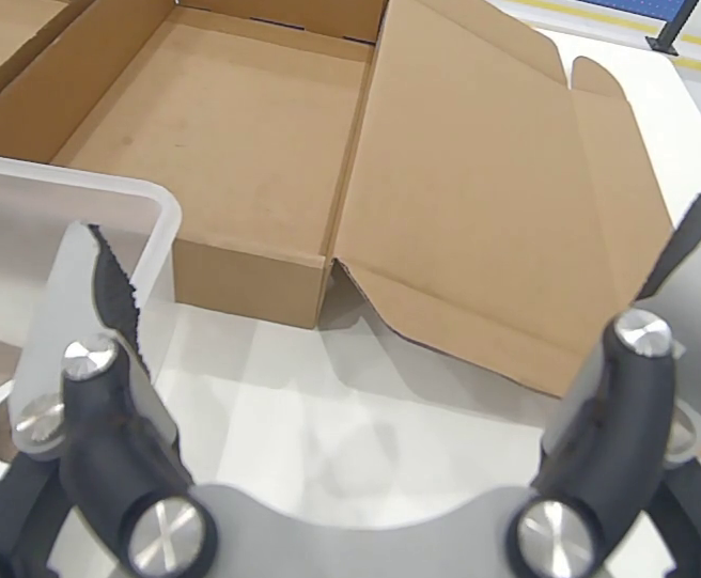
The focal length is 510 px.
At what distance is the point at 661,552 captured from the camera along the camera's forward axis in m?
0.27

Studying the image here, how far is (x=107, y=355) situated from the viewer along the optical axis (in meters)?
0.09

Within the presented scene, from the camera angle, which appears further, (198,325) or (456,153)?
(456,153)

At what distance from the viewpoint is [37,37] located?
1.064 ft

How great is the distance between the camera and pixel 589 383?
8.5 centimetres

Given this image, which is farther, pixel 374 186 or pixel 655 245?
pixel 655 245

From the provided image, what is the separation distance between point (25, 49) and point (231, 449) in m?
0.28

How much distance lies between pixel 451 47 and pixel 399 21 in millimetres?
52

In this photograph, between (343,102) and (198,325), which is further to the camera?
(343,102)

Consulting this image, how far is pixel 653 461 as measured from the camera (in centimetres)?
6.9

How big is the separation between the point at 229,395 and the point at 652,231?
32.8 cm

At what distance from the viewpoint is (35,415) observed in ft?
0.27

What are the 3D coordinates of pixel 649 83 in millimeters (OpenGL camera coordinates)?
(326, 218, -510)

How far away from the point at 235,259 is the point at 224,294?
0.120ft

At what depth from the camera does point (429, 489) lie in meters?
0.27

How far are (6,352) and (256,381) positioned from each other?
0.432 feet

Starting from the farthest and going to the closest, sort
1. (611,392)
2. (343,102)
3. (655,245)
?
(343,102) → (655,245) → (611,392)

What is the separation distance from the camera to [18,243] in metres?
0.27

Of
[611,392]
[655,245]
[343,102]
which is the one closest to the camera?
[611,392]

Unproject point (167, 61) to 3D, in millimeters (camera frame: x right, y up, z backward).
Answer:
(-159, 195, -421)

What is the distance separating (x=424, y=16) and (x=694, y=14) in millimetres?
2464

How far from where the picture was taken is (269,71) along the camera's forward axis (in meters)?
0.43

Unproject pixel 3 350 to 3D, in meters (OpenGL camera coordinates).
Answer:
(-0.181, -0.033, -0.278)
